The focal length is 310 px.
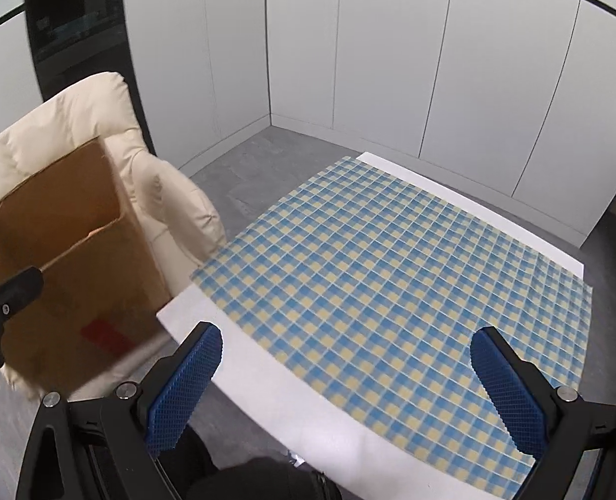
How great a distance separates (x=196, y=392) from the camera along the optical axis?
0.295 ft

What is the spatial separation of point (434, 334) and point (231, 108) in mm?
1427

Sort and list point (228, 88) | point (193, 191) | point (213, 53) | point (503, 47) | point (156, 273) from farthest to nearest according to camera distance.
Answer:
point (228, 88) → point (213, 53) → point (503, 47) → point (193, 191) → point (156, 273)

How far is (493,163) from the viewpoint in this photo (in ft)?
3.534

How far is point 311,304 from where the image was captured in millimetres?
412

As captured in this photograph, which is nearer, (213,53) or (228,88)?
(213,53)

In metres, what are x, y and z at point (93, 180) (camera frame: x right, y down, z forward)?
(-0.407, -0.123, 0.459)

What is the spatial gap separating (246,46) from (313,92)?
0.424 metres

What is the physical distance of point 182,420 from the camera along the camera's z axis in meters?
0.078

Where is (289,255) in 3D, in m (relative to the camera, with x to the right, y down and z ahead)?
(-0.029, 0.008, 0.468)

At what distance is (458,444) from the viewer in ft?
0.887

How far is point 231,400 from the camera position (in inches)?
12.94

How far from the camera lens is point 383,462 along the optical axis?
271 mm

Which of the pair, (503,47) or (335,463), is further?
(503,47)

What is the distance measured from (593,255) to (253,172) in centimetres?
170.6

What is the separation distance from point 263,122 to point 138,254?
59.24 inches

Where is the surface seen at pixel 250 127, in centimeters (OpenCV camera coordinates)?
(-32.9, -67.4, 158.1)

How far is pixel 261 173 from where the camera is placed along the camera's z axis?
54.35 inches

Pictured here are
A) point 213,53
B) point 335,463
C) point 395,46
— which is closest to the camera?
point 335,463

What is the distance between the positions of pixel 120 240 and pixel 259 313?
0.667 ft

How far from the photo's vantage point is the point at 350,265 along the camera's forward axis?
17.82 inches

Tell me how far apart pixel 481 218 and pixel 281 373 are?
449 millimetres

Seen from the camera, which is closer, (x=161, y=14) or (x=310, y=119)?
(x=161, y=14)
